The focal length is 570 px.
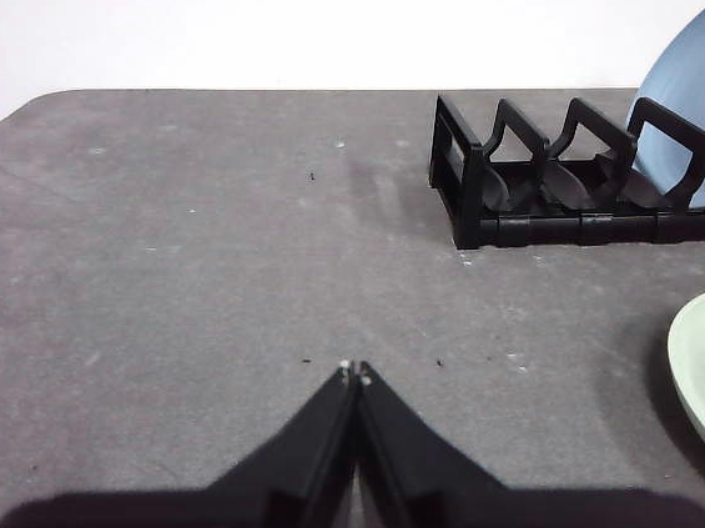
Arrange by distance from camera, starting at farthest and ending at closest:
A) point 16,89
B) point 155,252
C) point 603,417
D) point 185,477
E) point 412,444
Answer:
1. point 16,89
2. point 155,252
3. point 603,417
4. point 185,477
5. point 412,444

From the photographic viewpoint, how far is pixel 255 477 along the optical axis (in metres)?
0.08

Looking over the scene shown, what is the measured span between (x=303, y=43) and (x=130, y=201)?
1.177 ft

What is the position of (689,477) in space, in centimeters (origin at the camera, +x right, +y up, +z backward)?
(14.8, -9.4, -24.9)

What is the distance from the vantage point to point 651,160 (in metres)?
0.48

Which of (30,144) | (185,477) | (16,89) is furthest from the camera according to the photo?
(16,89)

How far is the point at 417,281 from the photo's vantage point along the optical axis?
14.61 inches

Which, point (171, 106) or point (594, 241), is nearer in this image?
point (594, 241)

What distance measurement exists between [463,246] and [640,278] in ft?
0.39

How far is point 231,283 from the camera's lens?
0.37 metres

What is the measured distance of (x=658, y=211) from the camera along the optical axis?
416 mm

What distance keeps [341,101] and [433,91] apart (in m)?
0.13

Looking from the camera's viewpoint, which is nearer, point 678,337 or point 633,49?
point 678,337

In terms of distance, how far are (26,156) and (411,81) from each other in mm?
456

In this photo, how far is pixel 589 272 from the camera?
0.38m

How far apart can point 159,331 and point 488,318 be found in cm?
19.3

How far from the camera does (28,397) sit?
0.28 m

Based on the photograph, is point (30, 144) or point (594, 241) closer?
point (594, 241)

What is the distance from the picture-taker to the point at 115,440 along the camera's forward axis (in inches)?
10.31

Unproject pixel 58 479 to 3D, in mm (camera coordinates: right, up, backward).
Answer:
(-126, -93, -244)

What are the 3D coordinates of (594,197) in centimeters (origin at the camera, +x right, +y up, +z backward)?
(18.2, 5.0, -42.7)

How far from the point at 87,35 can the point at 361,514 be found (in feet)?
2.23

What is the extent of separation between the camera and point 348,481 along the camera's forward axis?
0.387ft
